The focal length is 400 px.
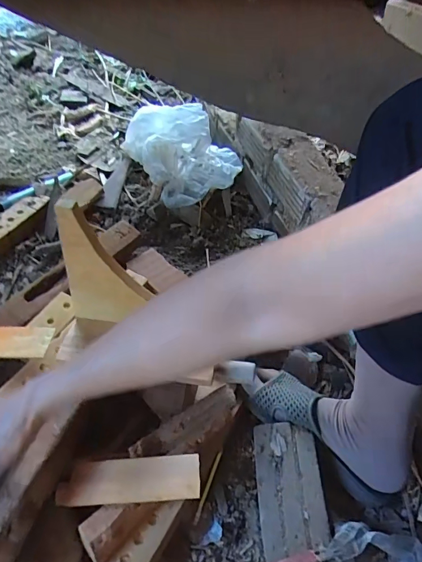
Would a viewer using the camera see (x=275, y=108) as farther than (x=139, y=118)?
No

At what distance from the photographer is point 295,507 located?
1.507 feet

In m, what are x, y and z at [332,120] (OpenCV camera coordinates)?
(0.137, -0.182, 0.452)

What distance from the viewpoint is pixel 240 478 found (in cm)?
50.1

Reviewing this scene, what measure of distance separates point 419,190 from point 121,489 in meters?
0.419

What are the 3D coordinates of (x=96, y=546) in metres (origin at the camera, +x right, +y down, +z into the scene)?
(-0.116, 0.269, 0.406)

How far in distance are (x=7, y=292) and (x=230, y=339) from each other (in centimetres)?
51.1

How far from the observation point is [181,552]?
45.7 cm

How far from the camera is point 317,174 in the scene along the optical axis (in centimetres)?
73.7

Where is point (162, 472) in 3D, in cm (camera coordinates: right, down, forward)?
(-5.5, 21.4, 44.7)

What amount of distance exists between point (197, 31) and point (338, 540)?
546 millimetres

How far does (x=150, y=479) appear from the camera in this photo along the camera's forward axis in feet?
1.449

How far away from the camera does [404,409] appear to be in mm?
448

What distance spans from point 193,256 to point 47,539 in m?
0.493

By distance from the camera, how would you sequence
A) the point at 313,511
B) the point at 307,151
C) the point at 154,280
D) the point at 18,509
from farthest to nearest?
the point at 307,151, the point at 154,280, the point at 313,511, the point at 18,509

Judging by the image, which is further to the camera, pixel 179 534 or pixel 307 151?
pixel 307 151

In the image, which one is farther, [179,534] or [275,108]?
[179,534]

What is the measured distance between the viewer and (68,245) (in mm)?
483

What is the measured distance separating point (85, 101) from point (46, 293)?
657 millimetres

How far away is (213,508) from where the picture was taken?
483 mm

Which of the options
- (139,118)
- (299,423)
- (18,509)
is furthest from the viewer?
(139,118)

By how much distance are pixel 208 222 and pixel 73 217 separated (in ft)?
1.346

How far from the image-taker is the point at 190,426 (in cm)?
50.8
